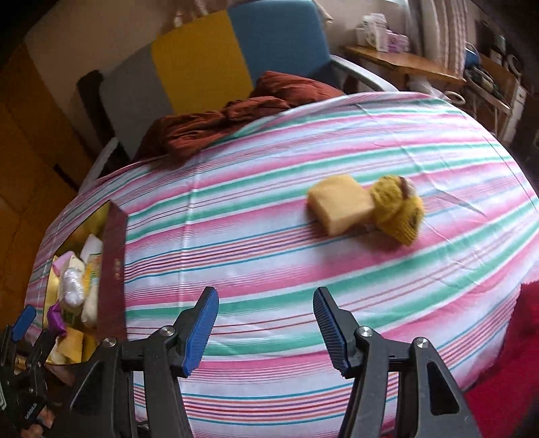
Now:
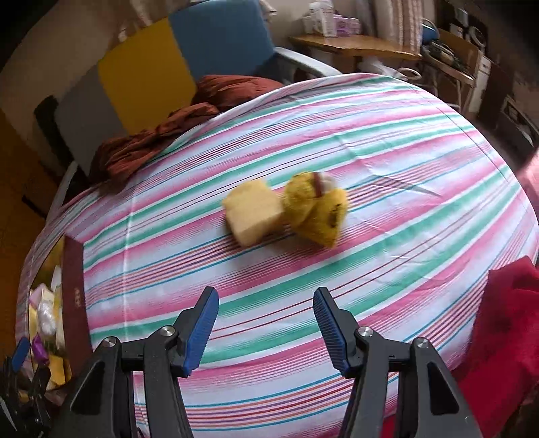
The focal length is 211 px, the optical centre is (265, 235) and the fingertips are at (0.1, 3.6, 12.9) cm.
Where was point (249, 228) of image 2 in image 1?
[343, 218]
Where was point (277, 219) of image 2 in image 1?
[368, 214]
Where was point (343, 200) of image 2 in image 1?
[421, 206]
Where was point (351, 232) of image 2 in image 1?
[422, 236]
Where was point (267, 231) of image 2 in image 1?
[356, 224]
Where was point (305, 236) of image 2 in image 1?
[388, 233]
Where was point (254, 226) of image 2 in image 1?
[349, 216]
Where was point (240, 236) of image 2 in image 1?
[332, 224]
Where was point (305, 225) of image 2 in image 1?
[390, 223]
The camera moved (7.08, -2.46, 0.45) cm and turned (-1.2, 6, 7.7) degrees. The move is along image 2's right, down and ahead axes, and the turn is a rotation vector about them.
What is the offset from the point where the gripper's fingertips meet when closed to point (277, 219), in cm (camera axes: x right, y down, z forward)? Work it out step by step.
Match in image 1: (368, 214)
Lens distortion: too large to triangulate
Estimated depth ~ 20.3 cm
Right of the camera = (x - centre x) * depth / focal length = (277 - 265) * 20.3 / 211 = 1.2 cm
Down from the camera = (y - centre y) * depth / focal length = (219 - 235) * 20.3 / 211 = -1.5 cm
From the fingertips = (right, down, depth) - fingertips = (1.2, -1.5, 20.3) - (0.1, 3.6, 12.9) = (1.1, -5.1, 7.4) cm
Would closing now pinch that exact spot? no
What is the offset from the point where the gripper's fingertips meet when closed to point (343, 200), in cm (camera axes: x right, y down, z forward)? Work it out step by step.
Match in image 1: (421, 206)
Lens distortion: too large to triangulate
Estimated depth ~ 19.0 cm
Right of the camera ~ 7.5 cm
Down from the camera ~ -3.3 cm
From the fingertips = (right, down, depth) - fingertips = (7.5, -3.3, 19.0) - (0.1, 3.6, 12.9) = (7.4, -6.9, 6.1) cm
Would closing now pinch that exact spot? no
